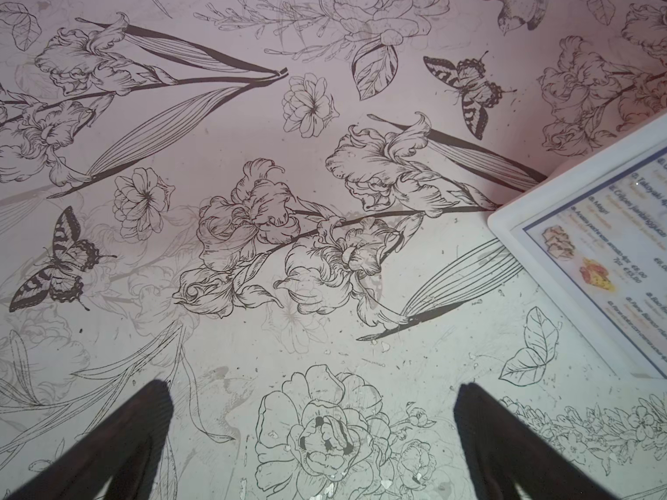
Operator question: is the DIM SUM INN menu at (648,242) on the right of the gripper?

yes

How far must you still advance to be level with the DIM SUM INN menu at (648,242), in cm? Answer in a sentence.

Along the tool axis, the DIM SUM INN menu at (648,242) sits beyond the tool tip by 9.9 centimeters.

